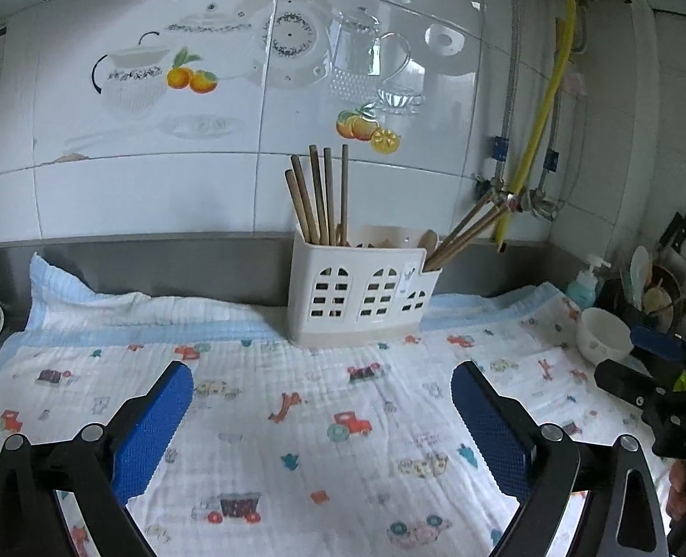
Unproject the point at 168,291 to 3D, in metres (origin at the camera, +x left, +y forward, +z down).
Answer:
(0.239, 0.396, 0.019)

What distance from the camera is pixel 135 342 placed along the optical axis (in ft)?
1.110

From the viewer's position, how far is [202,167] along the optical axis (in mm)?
363

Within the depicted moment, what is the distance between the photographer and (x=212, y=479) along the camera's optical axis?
0.703 feet

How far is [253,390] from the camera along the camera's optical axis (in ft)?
1.049

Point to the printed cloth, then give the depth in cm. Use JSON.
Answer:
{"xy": [298, 432], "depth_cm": 28.0}

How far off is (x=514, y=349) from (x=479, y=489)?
270 millimetres

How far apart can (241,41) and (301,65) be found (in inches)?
3.32

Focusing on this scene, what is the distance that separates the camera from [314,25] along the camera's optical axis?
0.319m

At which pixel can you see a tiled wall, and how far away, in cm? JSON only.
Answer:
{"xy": [136, 186], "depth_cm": 34.0}

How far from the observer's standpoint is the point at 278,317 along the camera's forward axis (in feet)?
1.428

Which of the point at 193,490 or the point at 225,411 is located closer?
the point at 193,490

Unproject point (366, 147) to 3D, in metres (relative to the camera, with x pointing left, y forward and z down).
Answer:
(-0.035, 0.424, -0.182)

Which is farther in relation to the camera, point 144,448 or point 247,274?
point 247,274

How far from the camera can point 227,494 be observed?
20.6cm

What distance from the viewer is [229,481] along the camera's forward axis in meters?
0.218

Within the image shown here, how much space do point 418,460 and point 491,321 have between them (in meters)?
0.330

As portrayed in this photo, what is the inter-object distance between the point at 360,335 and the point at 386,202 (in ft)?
0.661
